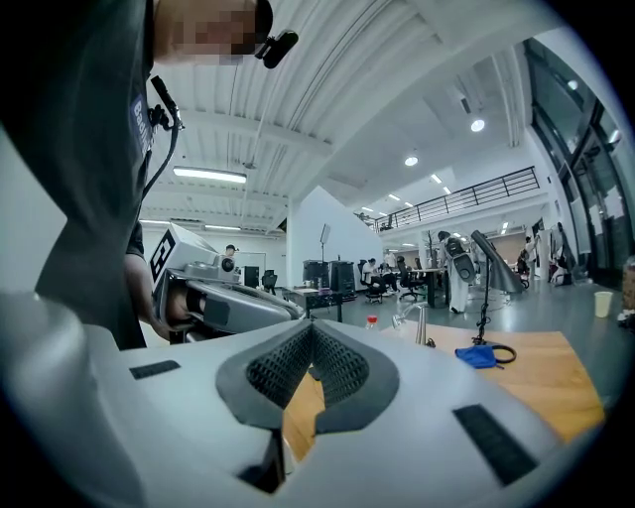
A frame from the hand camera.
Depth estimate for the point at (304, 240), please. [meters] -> 3.46
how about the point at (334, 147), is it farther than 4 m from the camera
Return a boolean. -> false
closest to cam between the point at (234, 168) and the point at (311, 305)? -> point at (311, 305)
